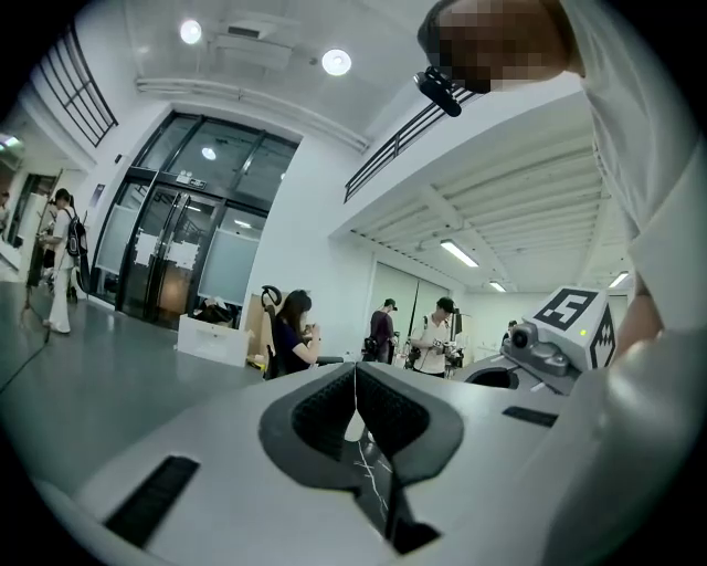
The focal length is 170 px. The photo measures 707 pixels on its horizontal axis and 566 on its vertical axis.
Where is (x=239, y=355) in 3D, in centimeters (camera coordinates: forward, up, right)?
(196.0, -103.1, -160.4)

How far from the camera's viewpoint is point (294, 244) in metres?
2.902

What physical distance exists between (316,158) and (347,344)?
4.060m

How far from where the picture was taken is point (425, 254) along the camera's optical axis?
3816 millimetres

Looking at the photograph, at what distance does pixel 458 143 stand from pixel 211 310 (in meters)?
3.391

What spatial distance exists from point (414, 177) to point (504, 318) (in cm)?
573.9

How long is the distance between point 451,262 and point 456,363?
3051mm

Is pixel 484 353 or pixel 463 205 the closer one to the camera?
pixel 463 205

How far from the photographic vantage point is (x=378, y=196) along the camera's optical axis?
180.2 centimetres

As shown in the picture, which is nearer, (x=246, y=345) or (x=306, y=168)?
(x=246, y=345)

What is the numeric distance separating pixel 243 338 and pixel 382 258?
3205 mm

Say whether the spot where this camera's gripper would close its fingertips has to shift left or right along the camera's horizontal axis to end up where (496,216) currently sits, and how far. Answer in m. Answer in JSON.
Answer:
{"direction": "right", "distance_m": 1.965}

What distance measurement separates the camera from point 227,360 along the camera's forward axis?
6.147ft

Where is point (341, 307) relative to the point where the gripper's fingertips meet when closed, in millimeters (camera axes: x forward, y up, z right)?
(3204, -467, -243)

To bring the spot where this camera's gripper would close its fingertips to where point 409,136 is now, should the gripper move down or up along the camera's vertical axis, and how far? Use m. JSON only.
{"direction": "up", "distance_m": 2.127}

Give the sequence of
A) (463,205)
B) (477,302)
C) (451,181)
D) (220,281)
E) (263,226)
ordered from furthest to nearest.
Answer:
(477,302)
(263,226)
(220,281)
(463,205)
(451,181)

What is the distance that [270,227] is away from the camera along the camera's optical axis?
2.701 meters

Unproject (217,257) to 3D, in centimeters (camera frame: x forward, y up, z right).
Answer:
(251.6, 45.5, -247.7)

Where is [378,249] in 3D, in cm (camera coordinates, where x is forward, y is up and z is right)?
(379.9, 76.3, 57.5)

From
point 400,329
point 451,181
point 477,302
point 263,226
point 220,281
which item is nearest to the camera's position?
point 451,181

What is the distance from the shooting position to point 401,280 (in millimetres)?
4358

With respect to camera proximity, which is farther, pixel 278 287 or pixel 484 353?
pixel 484 353

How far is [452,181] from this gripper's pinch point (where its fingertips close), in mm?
2170

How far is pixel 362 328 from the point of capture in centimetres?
353.5

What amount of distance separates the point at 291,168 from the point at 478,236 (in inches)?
146.22

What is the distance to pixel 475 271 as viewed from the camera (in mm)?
3943

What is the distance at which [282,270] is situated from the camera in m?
2.786
